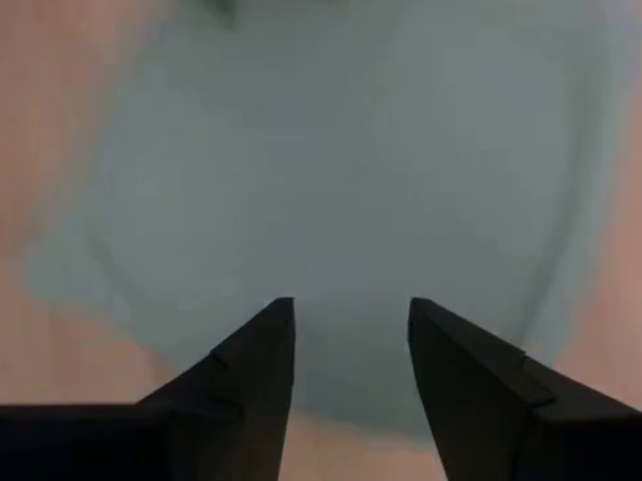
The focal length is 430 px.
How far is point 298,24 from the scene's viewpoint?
0.219 metres

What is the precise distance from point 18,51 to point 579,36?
283 millimetres

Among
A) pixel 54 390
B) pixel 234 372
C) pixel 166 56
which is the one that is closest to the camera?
pixel 234 372

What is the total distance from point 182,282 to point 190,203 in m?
0.037

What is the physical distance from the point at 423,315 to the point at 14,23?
0.827ft

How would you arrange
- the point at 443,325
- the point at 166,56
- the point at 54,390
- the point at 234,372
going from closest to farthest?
the point at 234,372 < the point at 443,325 < the point at 54,390 < the point at 166,56

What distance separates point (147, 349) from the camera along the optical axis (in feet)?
0.611

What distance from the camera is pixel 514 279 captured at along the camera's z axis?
0.639 feet

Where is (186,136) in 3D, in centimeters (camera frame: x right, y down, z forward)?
(-6.5, -5.0, 20.6)

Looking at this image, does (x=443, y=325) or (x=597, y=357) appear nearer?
(x=443, y=325)

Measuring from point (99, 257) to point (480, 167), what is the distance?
181 millimetres

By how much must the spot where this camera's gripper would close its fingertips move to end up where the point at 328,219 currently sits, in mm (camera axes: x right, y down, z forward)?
(-4, -29, 90)

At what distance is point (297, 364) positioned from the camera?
0.611 feet

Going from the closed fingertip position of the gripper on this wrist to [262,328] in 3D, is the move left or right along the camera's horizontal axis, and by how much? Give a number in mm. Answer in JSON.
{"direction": "left", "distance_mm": 19}

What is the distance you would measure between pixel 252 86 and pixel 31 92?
0.110 m

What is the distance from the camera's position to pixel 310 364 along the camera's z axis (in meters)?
0.186

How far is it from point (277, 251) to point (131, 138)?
0.296 feet

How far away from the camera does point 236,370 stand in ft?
0.218

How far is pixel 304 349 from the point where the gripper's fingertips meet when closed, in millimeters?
84

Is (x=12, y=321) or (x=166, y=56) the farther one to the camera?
(x=166, y=56)

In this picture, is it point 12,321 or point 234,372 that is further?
point 12,321

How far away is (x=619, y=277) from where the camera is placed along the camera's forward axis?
0.196 meters

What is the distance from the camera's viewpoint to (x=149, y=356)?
0.186 meters

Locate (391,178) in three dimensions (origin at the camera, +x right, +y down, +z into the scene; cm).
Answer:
(3.2, -2.9, 20.3)

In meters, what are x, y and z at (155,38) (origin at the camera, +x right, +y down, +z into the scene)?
(-0.084, -0.102, 0.216)

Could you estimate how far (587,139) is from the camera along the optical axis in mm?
209

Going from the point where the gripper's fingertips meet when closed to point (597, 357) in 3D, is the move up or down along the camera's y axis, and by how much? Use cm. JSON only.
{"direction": "down", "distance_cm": 3.1}
